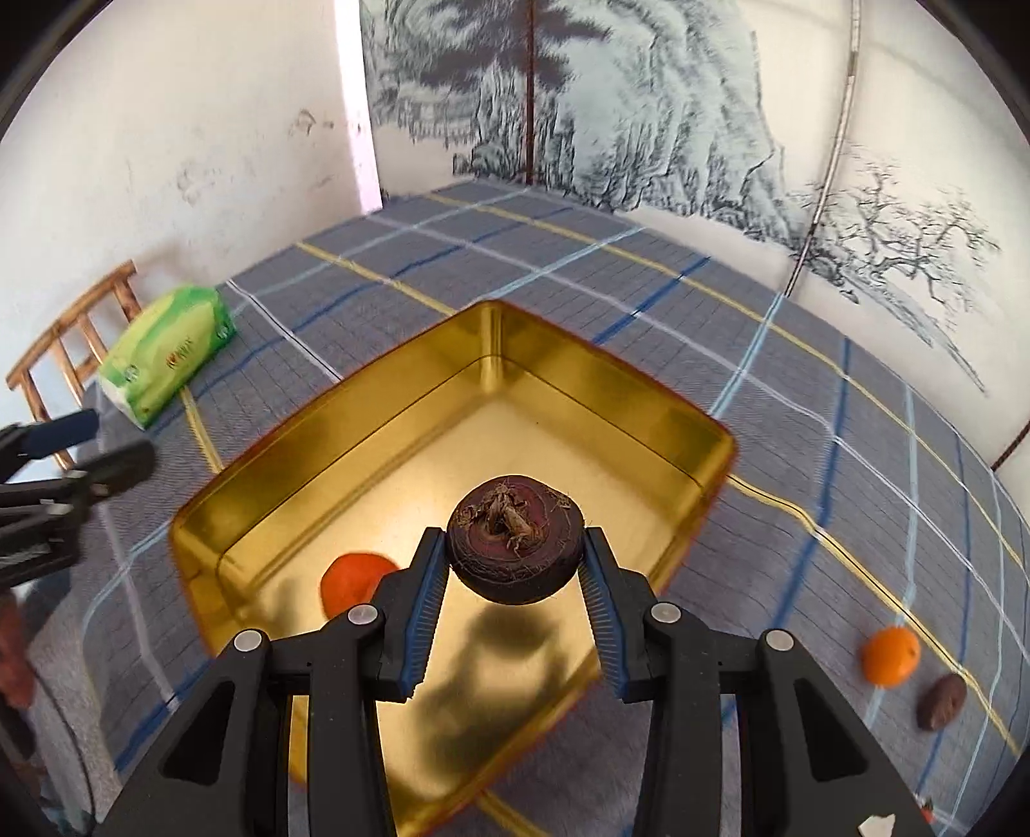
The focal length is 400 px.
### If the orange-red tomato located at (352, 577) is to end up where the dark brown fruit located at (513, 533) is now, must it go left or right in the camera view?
Right.

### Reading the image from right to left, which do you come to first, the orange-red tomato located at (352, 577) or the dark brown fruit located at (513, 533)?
The dark brown fruit.

